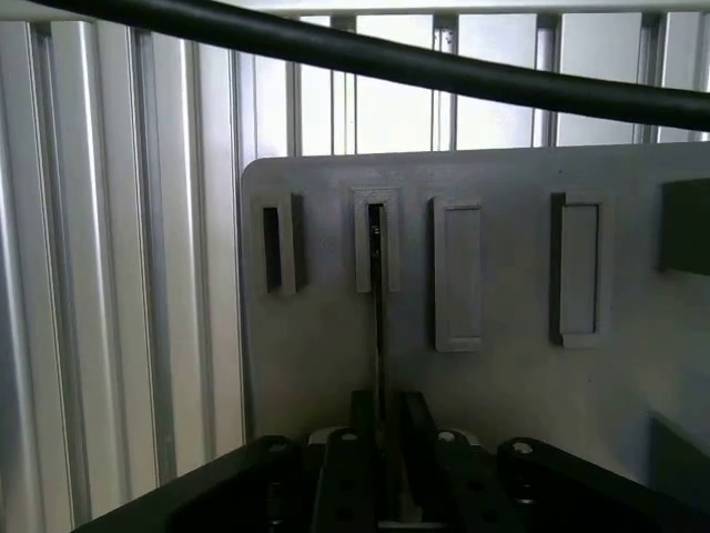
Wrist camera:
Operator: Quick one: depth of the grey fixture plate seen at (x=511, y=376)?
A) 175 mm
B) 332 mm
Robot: A) 175 mm
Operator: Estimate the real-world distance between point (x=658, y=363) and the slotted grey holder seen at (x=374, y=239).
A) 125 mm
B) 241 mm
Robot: A) 125 mm
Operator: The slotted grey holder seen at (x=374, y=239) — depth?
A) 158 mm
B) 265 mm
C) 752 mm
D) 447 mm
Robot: A) 158 mm
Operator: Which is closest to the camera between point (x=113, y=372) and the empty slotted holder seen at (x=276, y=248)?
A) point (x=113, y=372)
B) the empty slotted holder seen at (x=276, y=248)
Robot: B) the empty slotted holder seen at (x=276, y=248)
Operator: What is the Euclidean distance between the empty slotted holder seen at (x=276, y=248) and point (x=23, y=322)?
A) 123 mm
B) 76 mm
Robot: A) 123 mm
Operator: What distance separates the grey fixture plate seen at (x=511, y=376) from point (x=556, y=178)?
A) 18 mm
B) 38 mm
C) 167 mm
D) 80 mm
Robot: D) 80 mm
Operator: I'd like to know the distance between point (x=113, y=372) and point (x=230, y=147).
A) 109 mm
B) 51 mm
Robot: A) 109 mm
